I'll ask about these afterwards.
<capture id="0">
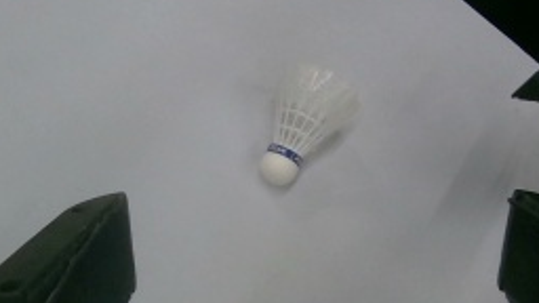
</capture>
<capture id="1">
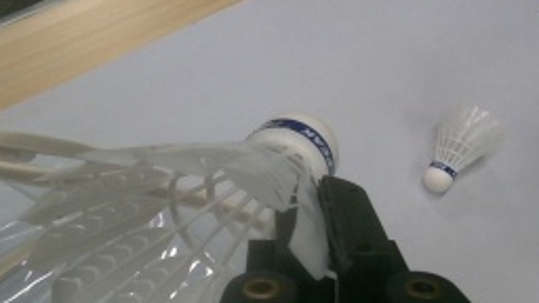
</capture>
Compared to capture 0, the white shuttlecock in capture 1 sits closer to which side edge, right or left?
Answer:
right
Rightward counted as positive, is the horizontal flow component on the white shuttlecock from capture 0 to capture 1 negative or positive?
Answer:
positive
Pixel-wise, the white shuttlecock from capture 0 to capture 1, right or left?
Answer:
right
